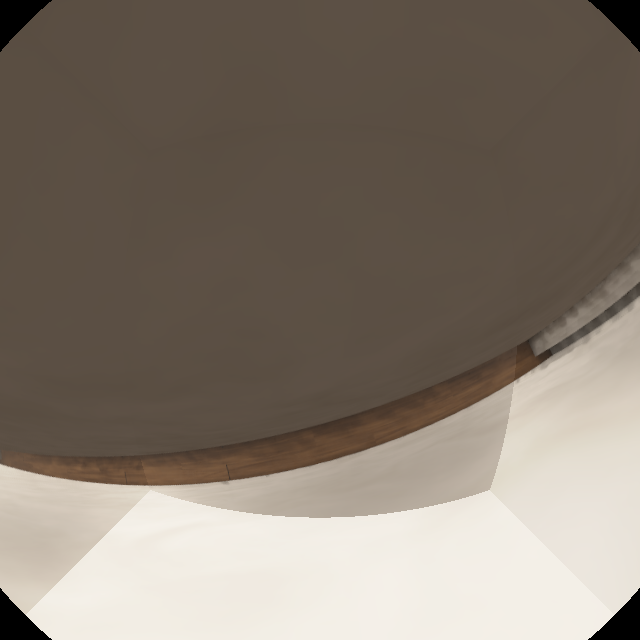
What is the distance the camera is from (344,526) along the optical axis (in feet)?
1.105

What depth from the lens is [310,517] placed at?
434mm

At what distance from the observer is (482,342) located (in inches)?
33.26

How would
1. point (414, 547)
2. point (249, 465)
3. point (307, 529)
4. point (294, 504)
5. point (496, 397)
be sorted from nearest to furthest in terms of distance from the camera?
1. point (414, 547)
2. point (307, 529)
3. point (294, 504)
4. point (496, 397)
5. point (249, 465)

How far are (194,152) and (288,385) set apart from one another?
0.471 m

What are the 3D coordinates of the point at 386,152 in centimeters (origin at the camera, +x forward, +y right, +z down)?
(12.3, 3.9, -9.9)

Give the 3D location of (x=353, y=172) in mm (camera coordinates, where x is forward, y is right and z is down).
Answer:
(132, 20, -88)

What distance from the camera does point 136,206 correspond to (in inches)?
4.12

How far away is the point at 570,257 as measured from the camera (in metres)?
0.363

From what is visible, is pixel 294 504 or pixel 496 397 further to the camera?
pixel 496 397

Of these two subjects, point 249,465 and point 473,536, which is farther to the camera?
point 249,465

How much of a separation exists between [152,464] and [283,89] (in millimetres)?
2615

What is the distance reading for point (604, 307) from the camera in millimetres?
1024

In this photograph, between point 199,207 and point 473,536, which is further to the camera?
point 473,536

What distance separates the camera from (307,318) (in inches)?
10.91

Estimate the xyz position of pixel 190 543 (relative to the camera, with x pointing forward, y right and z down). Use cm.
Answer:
(31.1, -25.8, 44.5)

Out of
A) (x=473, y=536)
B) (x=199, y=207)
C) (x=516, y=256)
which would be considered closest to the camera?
(x=199, y=207)

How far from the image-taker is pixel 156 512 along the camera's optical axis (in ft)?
1.865

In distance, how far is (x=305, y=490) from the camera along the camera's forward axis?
766mm

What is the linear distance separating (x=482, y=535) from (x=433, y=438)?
3.285 feet

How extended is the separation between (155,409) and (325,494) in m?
0.534

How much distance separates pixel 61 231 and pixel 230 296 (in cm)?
14.6

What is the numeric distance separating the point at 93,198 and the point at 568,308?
2495mm
